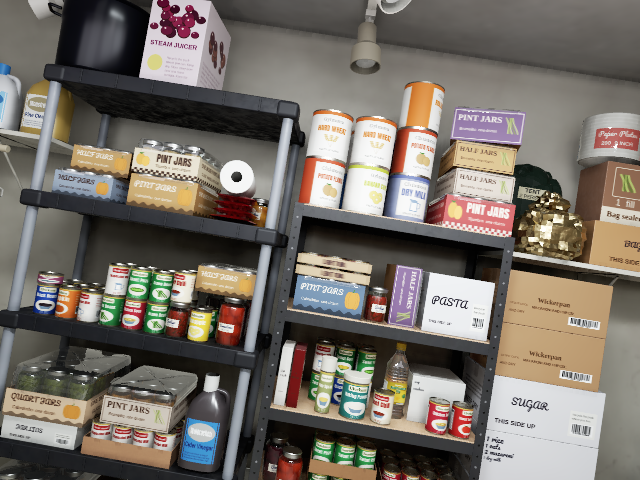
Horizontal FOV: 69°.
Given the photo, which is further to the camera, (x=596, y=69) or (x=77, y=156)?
(x=596, y=69)

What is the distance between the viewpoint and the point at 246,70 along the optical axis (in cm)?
212.6

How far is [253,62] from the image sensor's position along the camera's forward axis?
83.73 inches

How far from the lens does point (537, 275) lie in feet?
5.567

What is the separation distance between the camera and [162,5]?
5.603 feet

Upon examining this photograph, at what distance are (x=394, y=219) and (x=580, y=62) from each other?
3.790 ft

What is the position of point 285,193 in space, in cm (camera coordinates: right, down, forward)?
(-15.2, -20.4, 203.3)

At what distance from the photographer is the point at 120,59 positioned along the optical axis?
1.715 metres

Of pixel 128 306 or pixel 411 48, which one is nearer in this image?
pixel 128 306

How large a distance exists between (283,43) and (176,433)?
170.3cm

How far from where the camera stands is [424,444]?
1.616m

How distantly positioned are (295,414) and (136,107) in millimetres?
1350

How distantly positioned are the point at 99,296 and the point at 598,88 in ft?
7.477

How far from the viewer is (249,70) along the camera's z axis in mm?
2126

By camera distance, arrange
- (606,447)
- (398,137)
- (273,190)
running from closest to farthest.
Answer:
(273,190) < (398,137) < (606,447)

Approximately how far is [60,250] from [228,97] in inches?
44.19

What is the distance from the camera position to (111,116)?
2090mm

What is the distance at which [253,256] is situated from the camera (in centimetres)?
209.3

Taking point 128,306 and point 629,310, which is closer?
point 128,306

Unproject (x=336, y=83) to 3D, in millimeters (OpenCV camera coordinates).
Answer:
(75, -716, 2115)

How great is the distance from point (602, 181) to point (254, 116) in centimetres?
136.8

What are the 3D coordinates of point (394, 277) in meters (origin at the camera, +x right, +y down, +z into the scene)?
(0.273, 0.137, 1.693)

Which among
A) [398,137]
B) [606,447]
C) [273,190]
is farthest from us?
[606,447]
